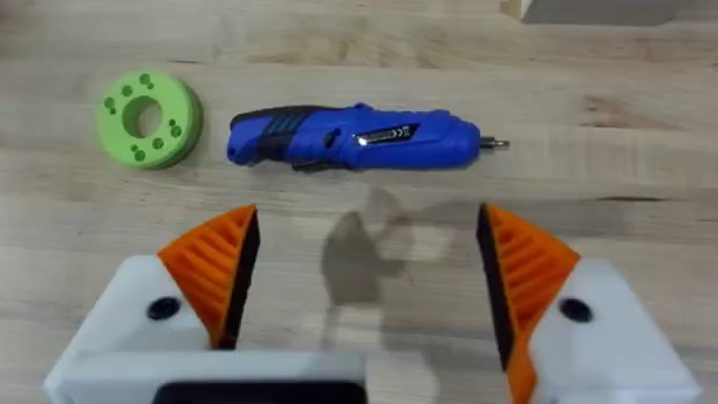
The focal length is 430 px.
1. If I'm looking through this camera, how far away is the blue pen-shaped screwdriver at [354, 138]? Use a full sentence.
The range from the camera to the blue pen-shaped screwdriver at [354, 138] is 33.0cm.
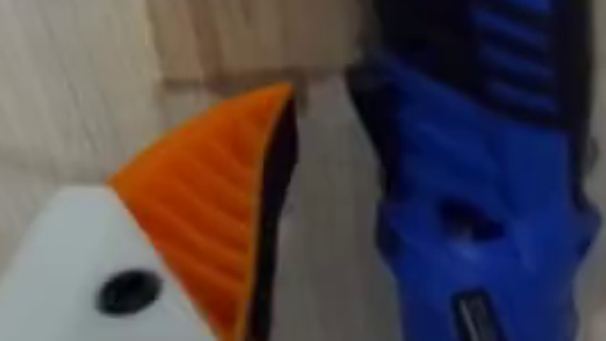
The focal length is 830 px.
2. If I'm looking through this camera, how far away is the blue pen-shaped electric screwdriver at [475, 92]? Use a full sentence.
The range from the camera to the blue pen-shaped electric screwdriver at [475, 92] is 16.9cm.
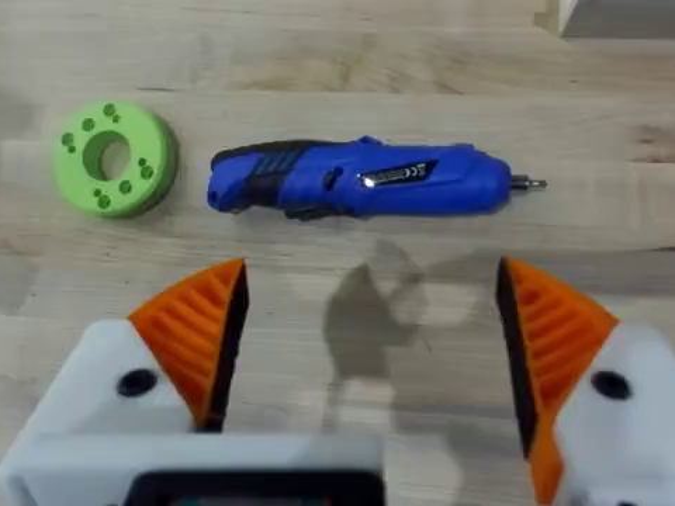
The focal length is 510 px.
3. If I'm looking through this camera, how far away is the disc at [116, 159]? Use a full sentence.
The range from the camera to the disc at [116, 159] is 40.2cm.
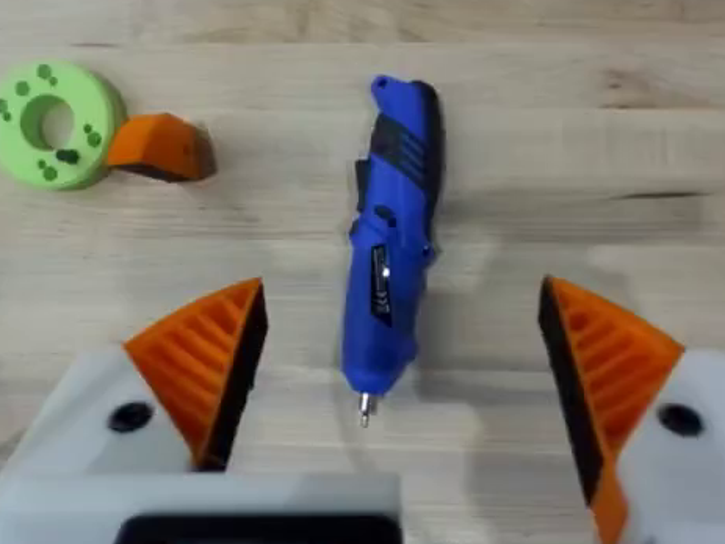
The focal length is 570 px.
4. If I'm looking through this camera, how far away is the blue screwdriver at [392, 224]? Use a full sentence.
The range from the camera to the blue screwdriver at [392, 224] is 35.5cm.
